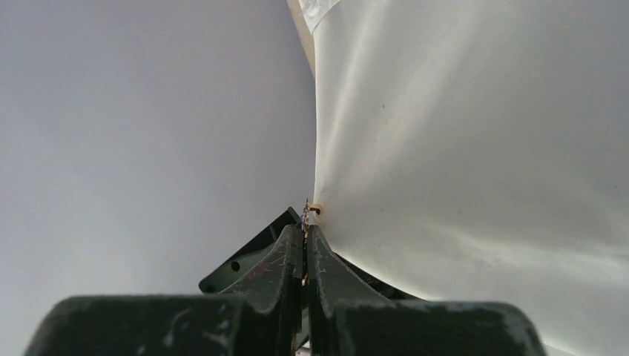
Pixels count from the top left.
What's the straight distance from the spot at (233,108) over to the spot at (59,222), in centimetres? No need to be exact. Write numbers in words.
Thirty-nine centimetres.
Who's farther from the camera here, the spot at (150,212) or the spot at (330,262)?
The spot at (150,212).
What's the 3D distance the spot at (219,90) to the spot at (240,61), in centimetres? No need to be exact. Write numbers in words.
Seven centimetres.
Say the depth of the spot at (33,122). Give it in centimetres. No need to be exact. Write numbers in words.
Fifty-two centimetres.
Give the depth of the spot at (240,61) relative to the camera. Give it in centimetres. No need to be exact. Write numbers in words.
Fifty-nine centimetres.
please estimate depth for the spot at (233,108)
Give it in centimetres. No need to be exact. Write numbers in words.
Sixty-two centimetres.
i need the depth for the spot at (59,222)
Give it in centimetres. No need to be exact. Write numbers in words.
Fifty-nine centimetres.
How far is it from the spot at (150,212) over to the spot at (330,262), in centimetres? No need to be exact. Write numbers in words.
Sixty-five centimetres.
